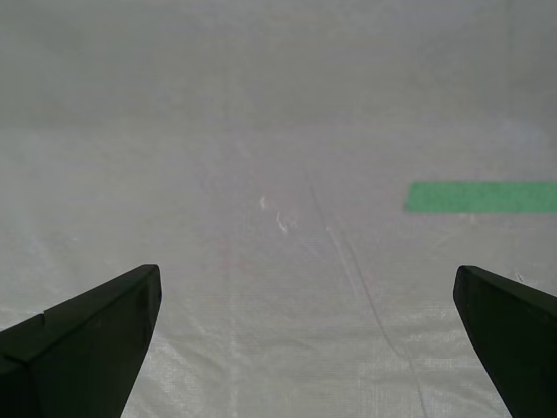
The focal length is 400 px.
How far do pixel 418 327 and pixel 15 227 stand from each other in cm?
26.9

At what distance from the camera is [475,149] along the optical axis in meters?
0.244

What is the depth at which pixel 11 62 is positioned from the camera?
0.850 feet

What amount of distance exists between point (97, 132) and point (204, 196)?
0.083m

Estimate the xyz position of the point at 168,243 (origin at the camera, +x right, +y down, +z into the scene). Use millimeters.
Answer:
(-71, 22, 252)

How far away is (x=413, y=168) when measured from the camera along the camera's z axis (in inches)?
9.68

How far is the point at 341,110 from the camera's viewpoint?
0.248m

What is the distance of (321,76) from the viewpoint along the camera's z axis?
0.249m

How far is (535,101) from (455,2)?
0.078m

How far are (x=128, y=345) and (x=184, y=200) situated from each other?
17.2 centimetres

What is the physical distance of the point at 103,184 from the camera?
0.836 ft

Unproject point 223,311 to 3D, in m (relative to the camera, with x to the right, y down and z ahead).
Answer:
(-0.035, 0.065, 0.249)

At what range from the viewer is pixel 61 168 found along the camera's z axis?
0.841 feet

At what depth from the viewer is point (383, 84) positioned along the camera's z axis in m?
0.247

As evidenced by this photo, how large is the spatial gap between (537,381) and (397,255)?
0.170 metres

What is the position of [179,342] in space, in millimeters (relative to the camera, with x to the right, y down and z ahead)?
(-63, 86, 250)

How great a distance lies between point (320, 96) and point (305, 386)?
18.3 centimetres

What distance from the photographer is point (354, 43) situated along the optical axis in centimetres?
24.9
